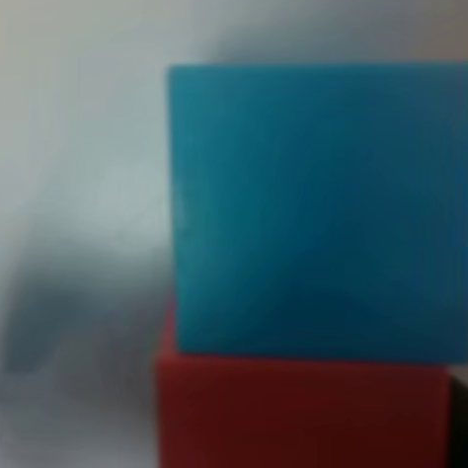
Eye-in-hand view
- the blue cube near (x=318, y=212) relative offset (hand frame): Right 2 centimeters, up 5 centimeters and back 3 centimeters
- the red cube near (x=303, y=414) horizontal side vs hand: Right
